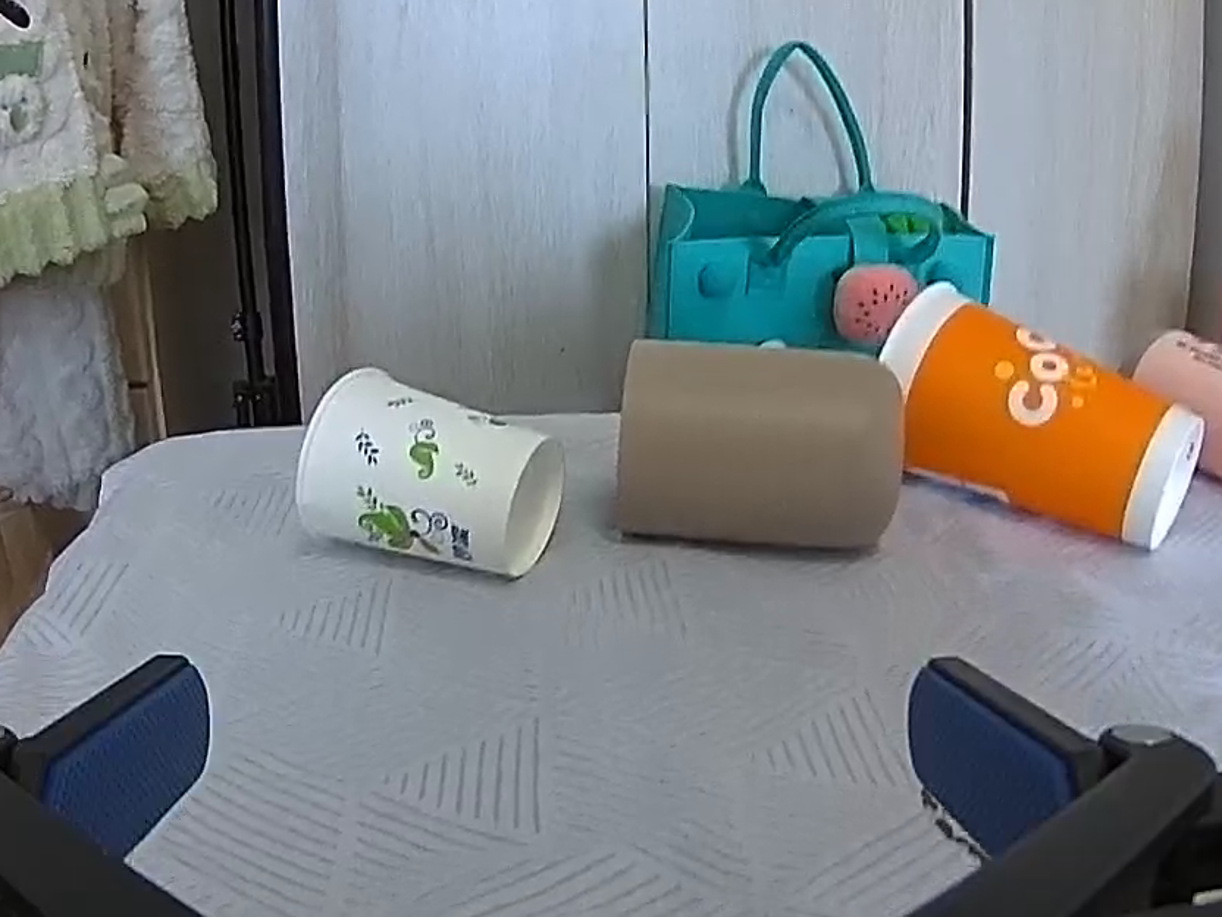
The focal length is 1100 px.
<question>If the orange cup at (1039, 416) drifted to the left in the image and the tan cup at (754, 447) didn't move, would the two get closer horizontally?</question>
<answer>Yes.</answer>
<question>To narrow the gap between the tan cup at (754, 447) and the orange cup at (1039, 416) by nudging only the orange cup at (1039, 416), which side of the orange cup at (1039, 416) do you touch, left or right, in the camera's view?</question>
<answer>Right.</answer>
